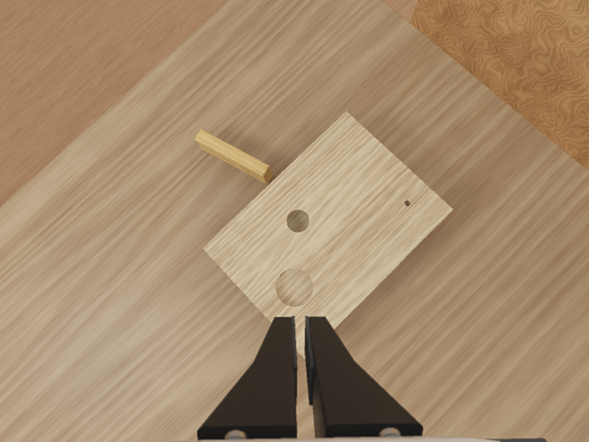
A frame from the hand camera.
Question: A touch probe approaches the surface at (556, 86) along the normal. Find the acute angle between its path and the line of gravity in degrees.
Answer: 90

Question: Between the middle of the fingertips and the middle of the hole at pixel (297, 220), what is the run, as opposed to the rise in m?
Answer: 0.063

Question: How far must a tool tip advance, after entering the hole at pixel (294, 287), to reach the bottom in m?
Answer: 0.006

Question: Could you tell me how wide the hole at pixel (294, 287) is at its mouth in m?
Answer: 0.026

